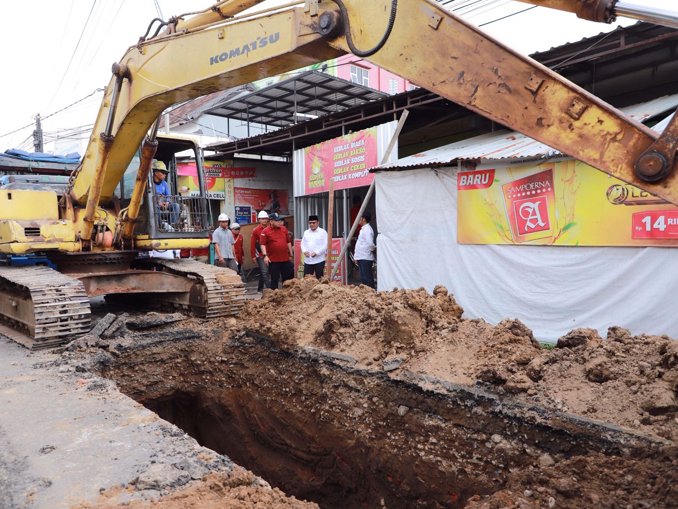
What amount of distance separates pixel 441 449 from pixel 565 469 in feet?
3.54

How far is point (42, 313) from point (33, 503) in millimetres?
3357

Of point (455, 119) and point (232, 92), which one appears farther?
point (232, 92)

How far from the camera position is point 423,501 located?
3.97 meters

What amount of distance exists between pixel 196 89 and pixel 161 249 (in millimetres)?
2792

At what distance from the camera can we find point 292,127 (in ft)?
38.2

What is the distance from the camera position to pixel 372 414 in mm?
4391

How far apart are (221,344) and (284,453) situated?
60.8 inches

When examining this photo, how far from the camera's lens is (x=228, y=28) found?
15.0 feet

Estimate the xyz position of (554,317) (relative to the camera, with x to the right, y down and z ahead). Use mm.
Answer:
(2902, 845, 6614)

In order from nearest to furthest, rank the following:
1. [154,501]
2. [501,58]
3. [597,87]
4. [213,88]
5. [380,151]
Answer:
[154,501] → [501,58] → [213,88] → [597,87] → [380,151]

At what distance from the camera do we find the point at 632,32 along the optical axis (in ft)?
21.3

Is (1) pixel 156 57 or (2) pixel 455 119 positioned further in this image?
(2) pixel 455 119

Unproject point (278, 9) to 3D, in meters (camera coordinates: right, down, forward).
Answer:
(-0.51, -2.08, 4.14)

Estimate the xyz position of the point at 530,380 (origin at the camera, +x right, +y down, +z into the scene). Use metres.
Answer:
(1.40, 0.92, 3.58)

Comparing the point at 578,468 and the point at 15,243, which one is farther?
the point at 15,243

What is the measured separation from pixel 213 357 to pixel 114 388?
1903 mm

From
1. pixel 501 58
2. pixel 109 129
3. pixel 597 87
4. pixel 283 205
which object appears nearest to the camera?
pixel 501 58

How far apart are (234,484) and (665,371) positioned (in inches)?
109

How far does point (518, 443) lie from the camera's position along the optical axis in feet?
11.3

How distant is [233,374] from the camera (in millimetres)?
5903

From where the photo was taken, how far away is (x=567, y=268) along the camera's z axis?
6483 millimetres

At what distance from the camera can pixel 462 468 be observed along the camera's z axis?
3744mm
